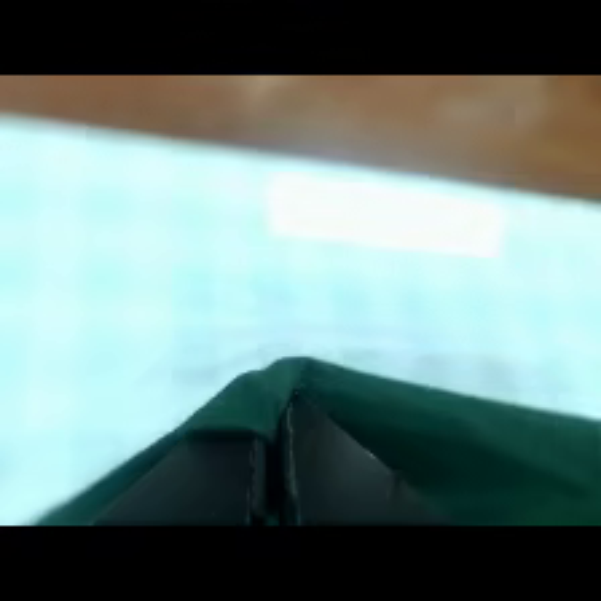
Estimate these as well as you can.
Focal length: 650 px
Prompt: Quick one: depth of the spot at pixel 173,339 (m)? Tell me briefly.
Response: The depth is 0.534 m.

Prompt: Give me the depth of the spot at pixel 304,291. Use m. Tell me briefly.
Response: Around 0.597 m.

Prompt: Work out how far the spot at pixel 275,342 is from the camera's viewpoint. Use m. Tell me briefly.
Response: I'd say 0.565 m.

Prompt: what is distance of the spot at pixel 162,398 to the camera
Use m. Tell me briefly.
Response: I'd say 0.509 m.

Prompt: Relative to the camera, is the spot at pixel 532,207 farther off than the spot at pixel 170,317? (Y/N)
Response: Y

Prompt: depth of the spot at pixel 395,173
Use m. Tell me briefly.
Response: Estimated at 0.693 m.

